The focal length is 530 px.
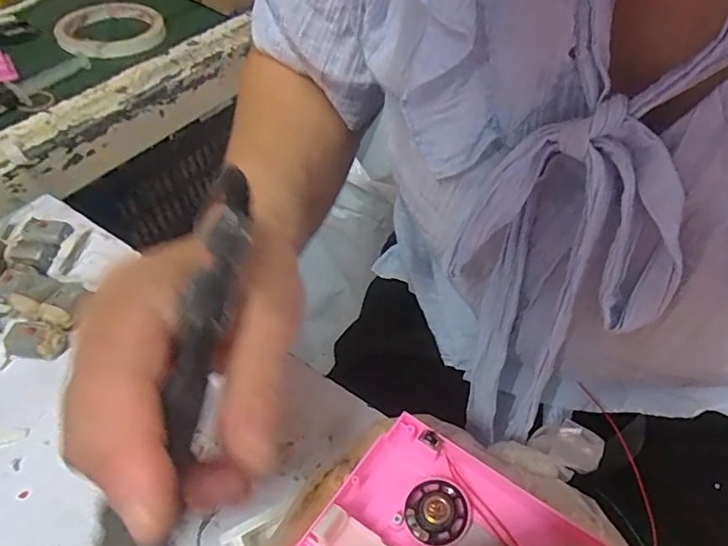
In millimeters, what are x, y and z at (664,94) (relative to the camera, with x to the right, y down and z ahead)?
(106, -62, 182)

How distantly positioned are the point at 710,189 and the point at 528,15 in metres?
0.09

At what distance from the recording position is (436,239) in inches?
11.79

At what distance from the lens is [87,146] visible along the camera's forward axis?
18.83 inches

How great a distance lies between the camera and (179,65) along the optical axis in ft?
1.75

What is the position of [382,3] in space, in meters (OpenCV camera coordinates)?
(0.010, -0.122, 0.257)

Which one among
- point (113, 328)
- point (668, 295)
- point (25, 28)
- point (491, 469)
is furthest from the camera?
point (25, 28)

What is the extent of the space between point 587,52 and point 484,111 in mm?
52

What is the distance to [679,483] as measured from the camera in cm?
33.1

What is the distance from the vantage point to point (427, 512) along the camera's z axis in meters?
0.23

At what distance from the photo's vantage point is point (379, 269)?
18.08 inches

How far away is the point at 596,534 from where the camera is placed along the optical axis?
0.719 ft

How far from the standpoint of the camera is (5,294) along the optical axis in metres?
0.35

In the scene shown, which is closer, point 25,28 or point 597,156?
point 597,156

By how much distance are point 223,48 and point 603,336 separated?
46.9 cm

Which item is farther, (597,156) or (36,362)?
(36,362)

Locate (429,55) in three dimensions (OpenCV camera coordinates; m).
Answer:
(0.028, -0.088, 0.226)

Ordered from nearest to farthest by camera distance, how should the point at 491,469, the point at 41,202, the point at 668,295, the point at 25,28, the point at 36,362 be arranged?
the point at 668,295 → the point at 491,469 → the point at 36,362 → the point at 41,202 → the point at 25,28

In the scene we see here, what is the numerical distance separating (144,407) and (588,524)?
0.642 ft

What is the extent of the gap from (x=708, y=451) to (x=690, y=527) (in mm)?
56

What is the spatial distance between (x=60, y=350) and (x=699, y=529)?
0.42 m

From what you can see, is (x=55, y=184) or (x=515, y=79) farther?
(x=55, y=184)

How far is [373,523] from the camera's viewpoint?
232 millimetres
